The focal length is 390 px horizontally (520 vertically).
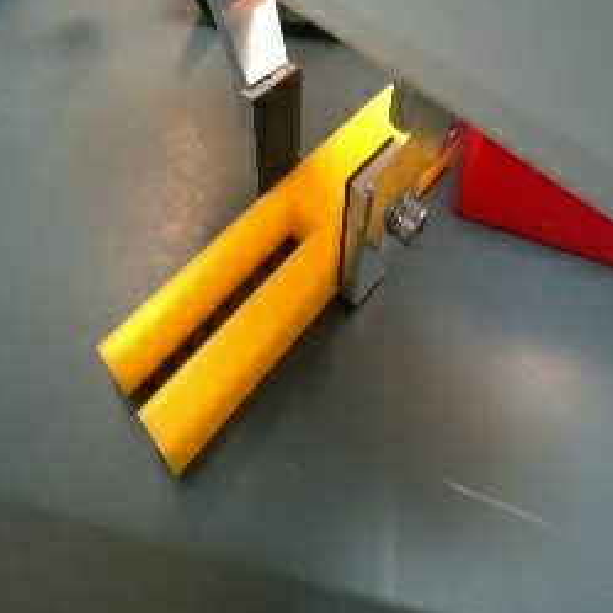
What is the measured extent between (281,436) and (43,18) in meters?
0.239

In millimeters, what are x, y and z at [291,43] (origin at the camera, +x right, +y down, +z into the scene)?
(-8, -112, 216)

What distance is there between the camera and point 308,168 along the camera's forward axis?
146mm

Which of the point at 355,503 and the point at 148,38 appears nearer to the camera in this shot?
the point at 355,503

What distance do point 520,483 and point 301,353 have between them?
0.074 metres

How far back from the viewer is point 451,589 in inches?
4.08

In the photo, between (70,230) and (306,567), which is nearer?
(306,567)

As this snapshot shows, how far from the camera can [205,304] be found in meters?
0.127

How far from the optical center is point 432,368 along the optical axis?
132 millimetres

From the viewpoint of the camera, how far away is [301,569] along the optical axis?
0.342 ft

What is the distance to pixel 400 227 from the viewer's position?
0.370 feet

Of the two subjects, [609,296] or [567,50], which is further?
[609,296]

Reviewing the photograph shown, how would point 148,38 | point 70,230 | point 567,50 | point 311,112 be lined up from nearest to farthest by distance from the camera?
1. point 567,50
2. point 70,230
3. point 311,112
4. point 148,38

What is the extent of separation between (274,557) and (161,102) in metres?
0.167

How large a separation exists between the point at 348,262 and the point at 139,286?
0.078m

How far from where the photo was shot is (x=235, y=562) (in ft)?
0.342

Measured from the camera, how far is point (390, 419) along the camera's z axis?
0.124 m

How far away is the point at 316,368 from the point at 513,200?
0.297ft

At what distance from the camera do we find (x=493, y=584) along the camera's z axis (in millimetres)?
104

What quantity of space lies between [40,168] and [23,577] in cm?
12.9

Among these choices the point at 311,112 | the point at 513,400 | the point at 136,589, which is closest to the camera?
the point at 136,589

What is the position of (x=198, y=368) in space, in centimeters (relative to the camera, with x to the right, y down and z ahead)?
(-3.1, 1.3, 10.9)

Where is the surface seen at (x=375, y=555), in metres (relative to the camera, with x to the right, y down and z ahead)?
(0.019, 0.052, 0.106)
